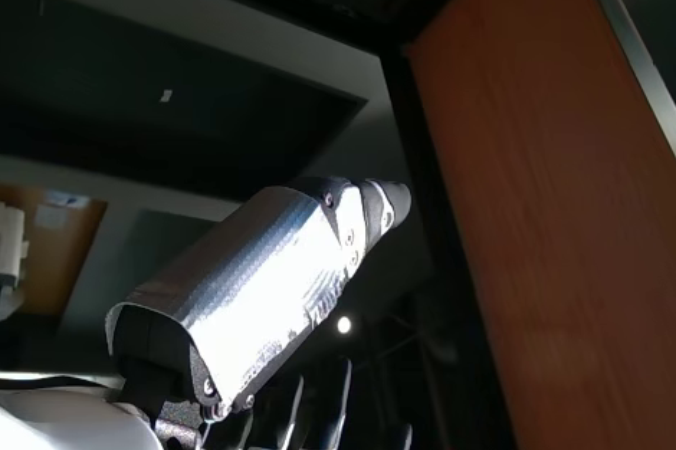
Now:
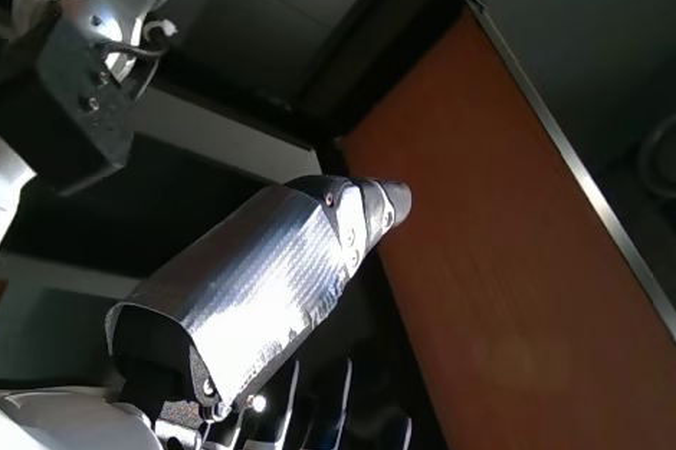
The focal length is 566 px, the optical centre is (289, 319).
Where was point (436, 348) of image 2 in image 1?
[485, 255]
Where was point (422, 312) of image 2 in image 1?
[474, 220]
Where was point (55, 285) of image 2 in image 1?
[148, 206]
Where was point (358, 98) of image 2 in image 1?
[426, 0]
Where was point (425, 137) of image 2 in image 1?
[489, 39]
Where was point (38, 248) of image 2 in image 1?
[131, 170]
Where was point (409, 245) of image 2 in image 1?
[466, 153]
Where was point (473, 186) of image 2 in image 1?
[533, 88]
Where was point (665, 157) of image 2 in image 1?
out of view
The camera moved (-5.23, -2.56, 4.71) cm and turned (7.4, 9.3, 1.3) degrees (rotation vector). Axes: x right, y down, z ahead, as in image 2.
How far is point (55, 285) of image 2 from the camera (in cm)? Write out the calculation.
Same point in image 1: (148, 206)
Lens distortion: small
With the camera's turn undone = (148, 206) rotated by (-7.4, -9.3, -1.3) degrees = (47, 281)
Disparity in x = 47 - 55 = -8 px, too small to triangulate
Estimated depth ≈ 297.4 cm
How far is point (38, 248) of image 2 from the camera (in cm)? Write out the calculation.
Same point in image 1: (131, 170)
Lens distortion: small
With the camera's turn undone = (131, 170) rotated by (-7.4, -9.3, -1.3) degrees = (29, 244)
Disparity in x = 29 - 38 = -9 px, too small to triangulate
Estimated depth ≈ 282.0 cm
